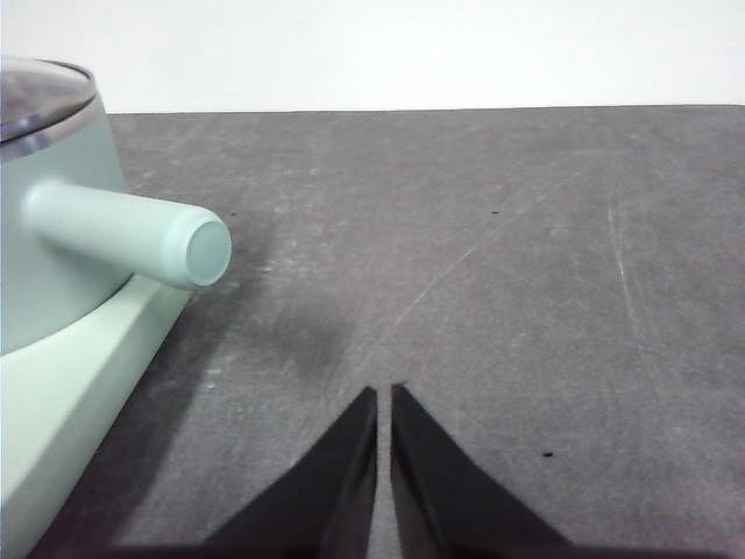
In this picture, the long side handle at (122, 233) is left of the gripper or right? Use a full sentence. Relative to the gripper, the long side handle at (122, 233) is on the left.
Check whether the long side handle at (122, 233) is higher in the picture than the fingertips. Yes.
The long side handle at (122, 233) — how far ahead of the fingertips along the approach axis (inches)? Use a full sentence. Looking down the gripper's axis, the fingertips are behind the long side handle at (122, 233) by 3.2 in.
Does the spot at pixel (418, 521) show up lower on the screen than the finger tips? Yes.
